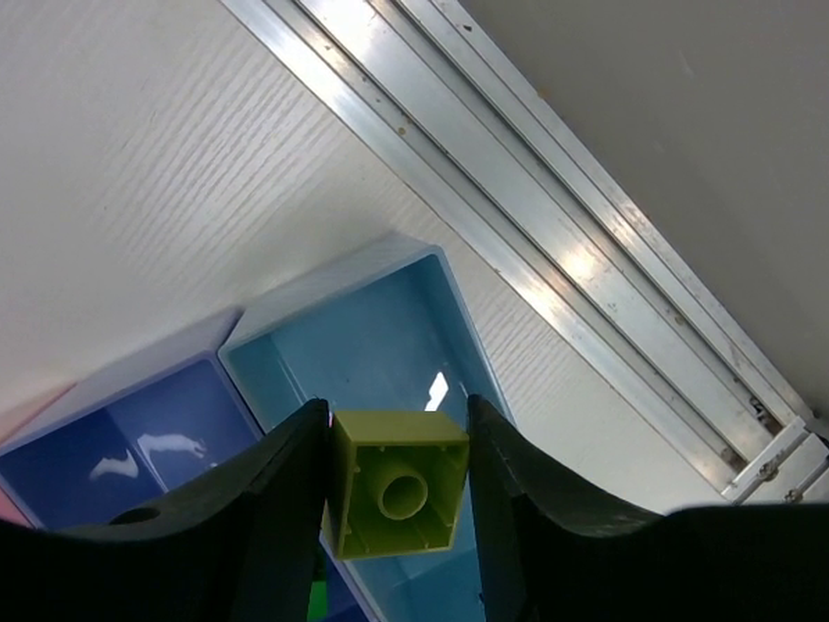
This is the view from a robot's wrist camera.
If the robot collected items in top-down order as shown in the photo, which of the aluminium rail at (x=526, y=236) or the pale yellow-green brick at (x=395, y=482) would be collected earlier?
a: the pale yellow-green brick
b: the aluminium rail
b
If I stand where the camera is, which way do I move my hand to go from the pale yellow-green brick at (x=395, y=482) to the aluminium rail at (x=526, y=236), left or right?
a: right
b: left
a
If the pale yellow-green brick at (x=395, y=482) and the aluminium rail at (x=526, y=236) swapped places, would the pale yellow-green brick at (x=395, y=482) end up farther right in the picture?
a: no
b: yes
b
